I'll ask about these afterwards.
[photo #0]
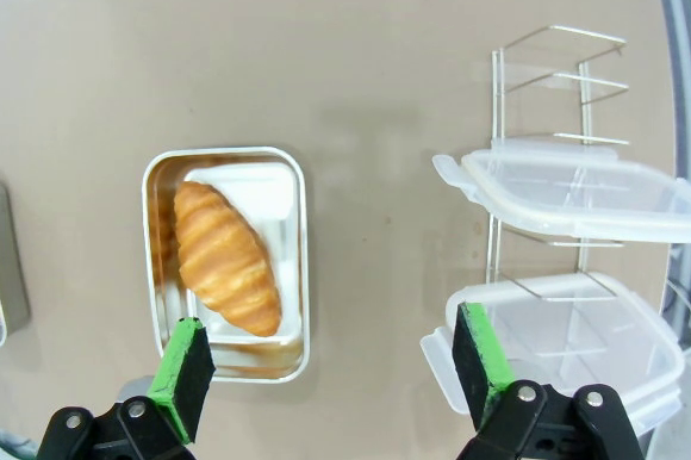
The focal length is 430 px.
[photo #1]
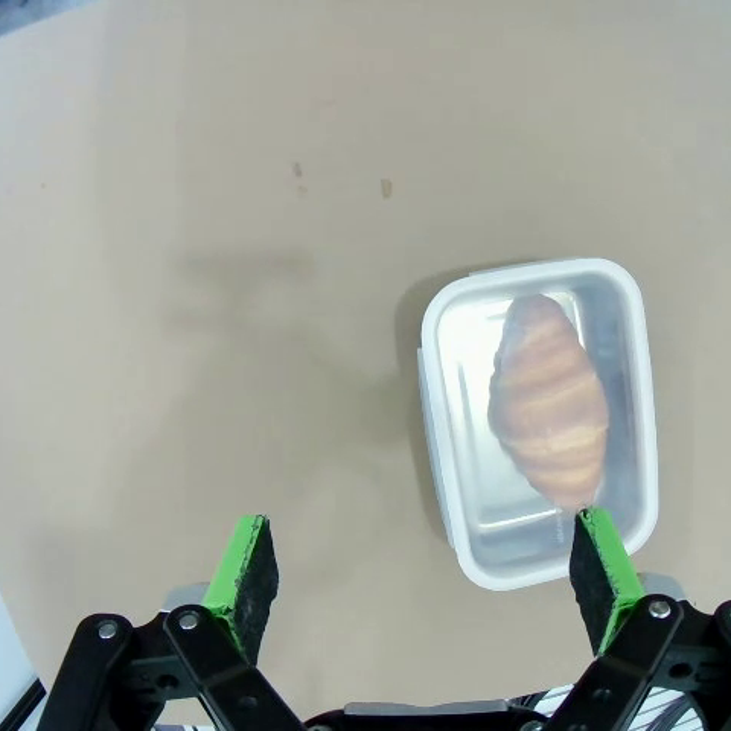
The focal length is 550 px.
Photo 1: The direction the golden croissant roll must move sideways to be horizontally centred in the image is left.
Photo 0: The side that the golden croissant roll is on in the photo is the left.
